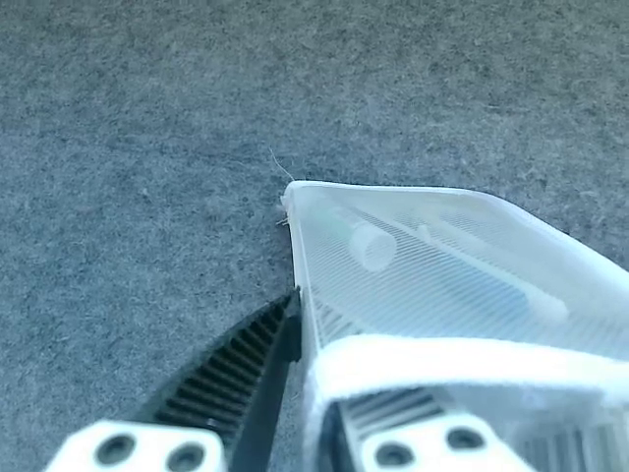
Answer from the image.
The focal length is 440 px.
For this image, determine the depth of the spot at (432,215). Report lengths in centimetres. Leave out the unit. 26.4
For this image, determine the depth of the spot at (487,109). Report lengths in centimetres. Leave out the unit. 29.3
For this image, determine the depth of the spot at (197,297). Report lengths in centimetres. Leave out the unit. 28.8
For this image, determine the depth of the spot at (45,458). Report lengths in centimetres. Leave out the unit. 27.9
For this image, determine the depth of the spot at (120,39). Report lengths in centimetres. Leave out the unit. 33.2
For this image, determine the depth of the spot at (342,130). Report lengths in centimetres. Leave out the unit. 30.1
How far is the spot at (176,405) from where the picture was taken in centimetres? Leave out the unit. 8.7
The spot at (342,130) to the spot at (120,39), how far in centimetres? Leave out the unit. 18.2
